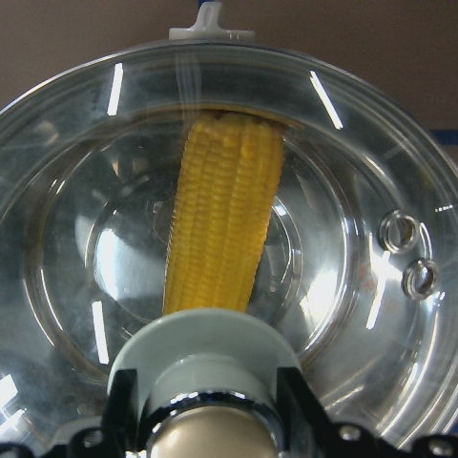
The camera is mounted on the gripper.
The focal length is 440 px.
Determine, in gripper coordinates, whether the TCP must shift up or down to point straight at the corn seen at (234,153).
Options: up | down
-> up
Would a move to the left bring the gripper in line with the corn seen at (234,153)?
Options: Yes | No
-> No
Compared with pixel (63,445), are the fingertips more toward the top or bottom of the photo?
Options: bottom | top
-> top
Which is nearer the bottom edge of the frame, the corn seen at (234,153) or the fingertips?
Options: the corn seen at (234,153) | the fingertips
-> the fingertips
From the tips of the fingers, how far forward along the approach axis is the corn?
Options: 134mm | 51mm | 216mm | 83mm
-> 51mm
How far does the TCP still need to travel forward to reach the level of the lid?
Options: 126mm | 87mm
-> 87mm
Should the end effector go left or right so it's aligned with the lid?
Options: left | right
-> left
